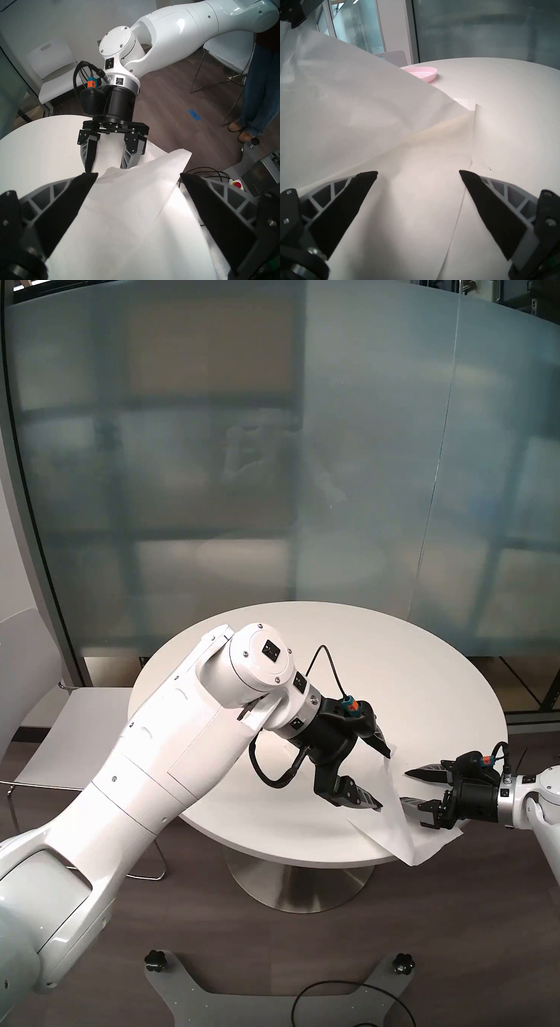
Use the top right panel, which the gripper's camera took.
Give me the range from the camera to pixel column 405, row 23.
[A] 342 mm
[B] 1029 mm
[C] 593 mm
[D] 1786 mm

B

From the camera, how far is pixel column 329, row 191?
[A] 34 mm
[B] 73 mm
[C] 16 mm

B

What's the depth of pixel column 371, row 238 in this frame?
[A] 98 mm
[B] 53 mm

A

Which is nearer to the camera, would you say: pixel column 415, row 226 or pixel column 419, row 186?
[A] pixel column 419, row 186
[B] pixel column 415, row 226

B

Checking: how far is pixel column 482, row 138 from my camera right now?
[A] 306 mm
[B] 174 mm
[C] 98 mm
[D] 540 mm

B

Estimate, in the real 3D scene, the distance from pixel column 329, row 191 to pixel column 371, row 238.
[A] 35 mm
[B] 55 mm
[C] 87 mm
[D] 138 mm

B

